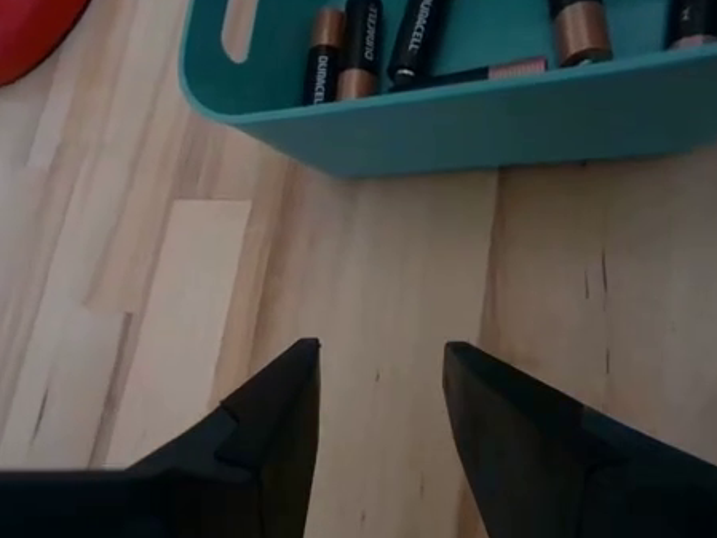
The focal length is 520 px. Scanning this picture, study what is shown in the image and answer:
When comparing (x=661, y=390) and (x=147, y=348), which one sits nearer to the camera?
(x=661, y=390)

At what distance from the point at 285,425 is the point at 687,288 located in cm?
12.1

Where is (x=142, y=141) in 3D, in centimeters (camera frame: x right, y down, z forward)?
(-10.3, -6.1, 24.2)

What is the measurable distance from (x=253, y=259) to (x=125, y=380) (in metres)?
0.075

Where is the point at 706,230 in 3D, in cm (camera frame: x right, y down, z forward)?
(9.2, -1.0, 14.1)

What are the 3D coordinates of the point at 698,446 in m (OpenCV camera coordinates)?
(0.083, 0.043, 0.130)

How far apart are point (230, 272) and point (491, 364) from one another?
0.131m

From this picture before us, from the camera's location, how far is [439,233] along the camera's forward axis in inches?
6.72

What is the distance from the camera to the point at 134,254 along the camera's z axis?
0.225 meters

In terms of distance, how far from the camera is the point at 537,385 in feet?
0.272

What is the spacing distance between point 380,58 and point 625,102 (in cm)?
9.9

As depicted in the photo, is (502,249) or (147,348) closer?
(502,249)

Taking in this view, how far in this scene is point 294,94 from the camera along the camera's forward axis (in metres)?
0.187

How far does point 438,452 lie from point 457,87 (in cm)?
10.2

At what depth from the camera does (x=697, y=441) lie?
0.427 ft

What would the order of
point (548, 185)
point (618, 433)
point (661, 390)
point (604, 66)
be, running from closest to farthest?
point (618, 433), point (604, 66), point (661, 390), point (548, 185)

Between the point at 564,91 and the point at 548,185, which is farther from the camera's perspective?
the point at 548,185

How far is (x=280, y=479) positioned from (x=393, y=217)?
0.124 meters

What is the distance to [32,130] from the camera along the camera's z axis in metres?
0.283

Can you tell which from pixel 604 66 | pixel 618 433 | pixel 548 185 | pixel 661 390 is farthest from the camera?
pixel 548 185

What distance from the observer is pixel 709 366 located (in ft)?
0.436

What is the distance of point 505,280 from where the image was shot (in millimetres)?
158

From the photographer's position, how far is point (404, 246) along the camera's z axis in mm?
174
